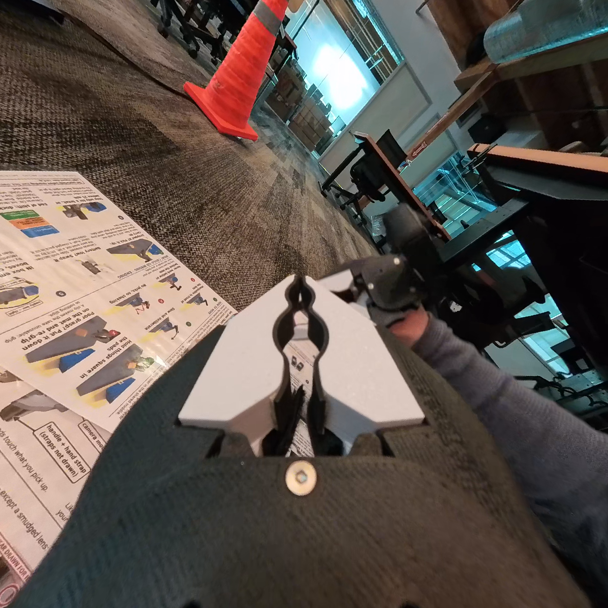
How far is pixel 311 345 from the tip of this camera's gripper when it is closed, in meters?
0.47

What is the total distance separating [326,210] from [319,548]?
7.632ft

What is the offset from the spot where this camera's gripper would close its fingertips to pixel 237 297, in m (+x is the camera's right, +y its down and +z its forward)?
(-0.137, 0.002, 0.371)

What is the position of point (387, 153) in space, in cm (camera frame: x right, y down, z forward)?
(108.0, -195.3, 331.5)

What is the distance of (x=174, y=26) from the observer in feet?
8.00

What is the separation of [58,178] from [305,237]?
888 mm

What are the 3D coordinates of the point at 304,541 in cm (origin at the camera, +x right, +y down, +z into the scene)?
(0.0, 3.9, 4.2)

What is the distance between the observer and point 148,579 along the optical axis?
3.9 centimetres

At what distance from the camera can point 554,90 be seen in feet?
12.82

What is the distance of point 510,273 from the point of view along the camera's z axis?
4.376 ft

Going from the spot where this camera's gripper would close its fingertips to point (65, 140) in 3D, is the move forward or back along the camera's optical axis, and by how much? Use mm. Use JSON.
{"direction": "forward", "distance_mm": 296}

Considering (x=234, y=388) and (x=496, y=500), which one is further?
(x=234, y=388)

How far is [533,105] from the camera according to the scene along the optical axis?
423.2 cm

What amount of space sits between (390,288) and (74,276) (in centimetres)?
37.7

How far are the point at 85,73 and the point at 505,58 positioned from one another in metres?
4.82

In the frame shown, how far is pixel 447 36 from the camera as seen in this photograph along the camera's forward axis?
462.0cm

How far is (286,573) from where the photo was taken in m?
0.04

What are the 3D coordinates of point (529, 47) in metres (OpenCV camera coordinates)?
(2.548, -2.898, 2.877)

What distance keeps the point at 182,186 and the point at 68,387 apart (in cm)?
56.0

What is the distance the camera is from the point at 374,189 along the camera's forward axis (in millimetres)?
3190

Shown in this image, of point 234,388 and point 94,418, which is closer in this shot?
point 234,388

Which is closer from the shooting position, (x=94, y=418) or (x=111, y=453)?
(x=111, y=453)

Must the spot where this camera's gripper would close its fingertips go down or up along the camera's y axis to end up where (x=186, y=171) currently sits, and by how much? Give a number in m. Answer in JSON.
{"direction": "up", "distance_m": 0.357}

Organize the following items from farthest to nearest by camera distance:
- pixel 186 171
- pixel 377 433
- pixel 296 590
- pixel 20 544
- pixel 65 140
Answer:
pixel 186 171 → pixel 65 140 → pixel 20 544 → pixel 377 433 → pixel 296 590

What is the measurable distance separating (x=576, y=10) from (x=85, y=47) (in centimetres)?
386.8

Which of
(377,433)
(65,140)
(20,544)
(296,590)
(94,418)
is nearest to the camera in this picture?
(296,590)

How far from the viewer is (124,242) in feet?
1.32
